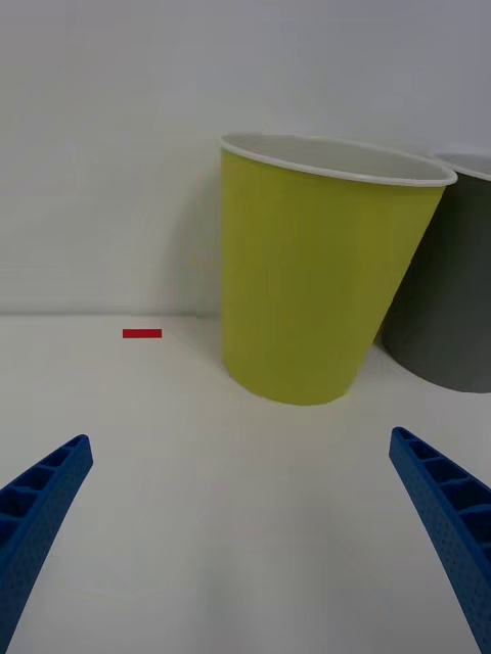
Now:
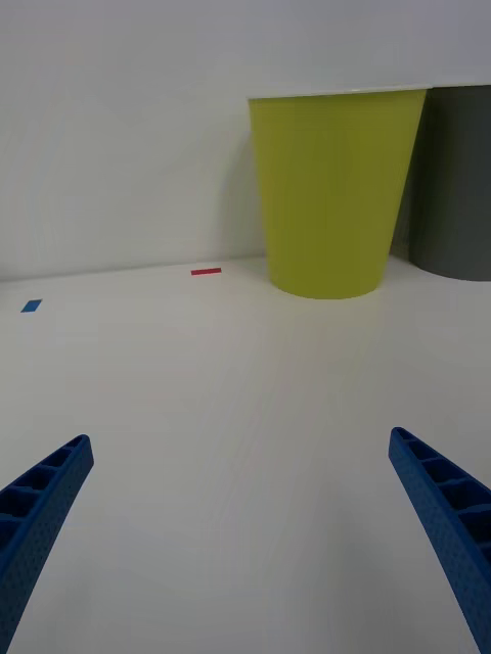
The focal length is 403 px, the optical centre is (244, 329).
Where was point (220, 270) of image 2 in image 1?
[160, 334]
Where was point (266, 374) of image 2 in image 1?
[204, 555]
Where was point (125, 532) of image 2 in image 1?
out of view
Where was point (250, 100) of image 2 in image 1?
[222, 150]
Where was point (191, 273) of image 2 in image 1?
[123, 333]
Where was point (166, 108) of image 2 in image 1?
[109, 127]
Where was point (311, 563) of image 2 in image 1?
out of view
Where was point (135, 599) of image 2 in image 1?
out of view
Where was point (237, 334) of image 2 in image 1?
[171, 462]
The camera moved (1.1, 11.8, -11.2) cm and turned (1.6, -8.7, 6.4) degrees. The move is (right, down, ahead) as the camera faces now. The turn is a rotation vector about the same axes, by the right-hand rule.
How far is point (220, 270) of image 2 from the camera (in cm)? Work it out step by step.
Match in image 1: (160, 334)
Lens distortion: small
With the camera's turn undone = (160, 334) rotated by (-1.6, 8.7, -6.4) degrees = (224, 351)
Disparity in y = 351 - 270 = 81 px
Pixels from centre = 351 - 329 = 22 px
Depth = (focal length · move down - pixels from centre · move ahead) / disparity = (403 · 11.8 - 22 · (-11.2)) / 81 = (4755.4 - (-246.4)) / 81 = 5001.8 / 81 = 61.8 cm
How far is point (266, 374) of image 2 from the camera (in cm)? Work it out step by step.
Match in image 1: (204, 555)
Lens distortion: small
With the camera's turn undone = (204, 555) rotated by (-1.6, 8.7, -6.4) degrees = (292, 570)
Disparity in y = 570 - 374 = 196 px
Pixels from centre = 570 - 329 = 241 px
Depth = (focal length · move down - pixels from centre · move ahead) / disparity = (403 · 11.8 - 241 · (-11.2)) / 196 = (4755.4 - (-2699.2)) / 196 = 7454.6 / 196 = 38.0 cm
